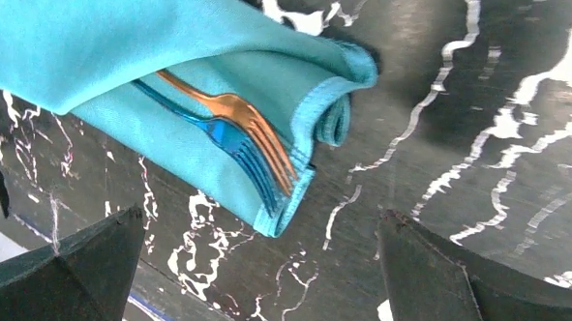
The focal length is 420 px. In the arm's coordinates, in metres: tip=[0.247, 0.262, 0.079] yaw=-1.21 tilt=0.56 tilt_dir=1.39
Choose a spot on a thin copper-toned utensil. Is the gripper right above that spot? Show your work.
Thin copper-toned utensil: at (228, 105)
Going straight down, the gripper lands at: (308, 157)
Offset right in the picture ≈ -0.045 m
Offset up in the picture ≈ 0.012 m
Picture right, in the arm's axes = (cos(yaw), sin(yaw)) = (cos(-1.21), sin(-1.21)) = (0.353, -0.936)
Picture up, in the arm's axes = (-sin(yaw), cos(yaw)) = (0.936, 0.353)
Move = offset right × picture right + offset up × picture up = -0.045 × (0.353, -0.936) + 0.012 × (0.936, 0.353) = (-0.005, 0.046) m
Goal = tip + move = (0.247, 0.262) + (-0.005, 0.046) = (0.242, 0.308) m
Length of the move = √((-0.005)² + 0.046²) = 0.046 m
Lined up (within 0.02 m)? 0.046 ≥ 0.02, so no
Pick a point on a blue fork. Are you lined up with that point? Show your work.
Blue fork: at (228, 136)
Going straight down, the gripper lands at: (308, 157)
Offset right in the picture ≈ -0.047 m
Offset up in the picture ≈ -0.007 m, after correcting for the viewing angle (in raw pixels, the point is above the landing spot)
Picture right, in the arm's axes = (cos(yaw), sin(yaw)) = (cos(-1.21), sin(-1.21)) = (0.353, -0.936)
Picture up, in the arm's axes = (-sin(yaw), cos(yaw)) = (0.936, 0.353)
Move = offset right × picture right + offset up × picture up = -0.047 × (0.353, -0.936) + (-0.007) × (0.936, 0.353) = (-0.023, 0.042) m
Goal = tip + move = (0.247, 0.262) + (-0.023, 0.042) = (0.224, 0.304) m
Length of the move = √((-0.023)² + 0.042²) = 0.048 m
Lined up (within 0.02 m)? 0.048 ≥ 0.02, so no
